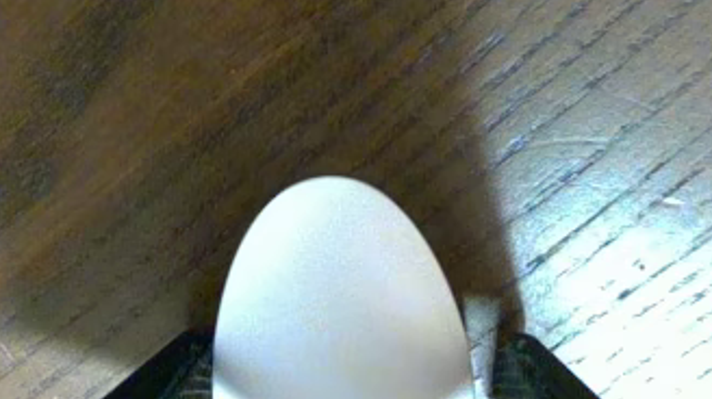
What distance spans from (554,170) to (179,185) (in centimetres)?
4.6

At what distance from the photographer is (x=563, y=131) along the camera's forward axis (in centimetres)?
8.4

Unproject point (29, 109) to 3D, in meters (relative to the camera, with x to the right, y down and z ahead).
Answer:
(-0.039, -0.011, 0.083)

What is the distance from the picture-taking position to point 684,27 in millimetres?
78

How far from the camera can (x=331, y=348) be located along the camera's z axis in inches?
3.58

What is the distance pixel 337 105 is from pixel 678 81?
4.0 cm

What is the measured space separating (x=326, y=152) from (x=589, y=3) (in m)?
0.04

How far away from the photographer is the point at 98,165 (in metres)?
0.09

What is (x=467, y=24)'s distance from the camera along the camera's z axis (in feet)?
0.26

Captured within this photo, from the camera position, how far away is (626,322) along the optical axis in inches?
3.81

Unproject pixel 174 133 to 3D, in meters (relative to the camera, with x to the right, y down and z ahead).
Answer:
(-0.022, -0.008, 0.084)

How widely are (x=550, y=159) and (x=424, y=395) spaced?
3.4cm

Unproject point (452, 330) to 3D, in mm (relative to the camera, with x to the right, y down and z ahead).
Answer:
(12, 16, 91)

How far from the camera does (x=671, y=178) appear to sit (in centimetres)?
8.7

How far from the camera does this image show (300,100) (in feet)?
0.27

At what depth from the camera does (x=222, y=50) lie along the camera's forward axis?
80 mm

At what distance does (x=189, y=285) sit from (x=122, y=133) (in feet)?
0.07
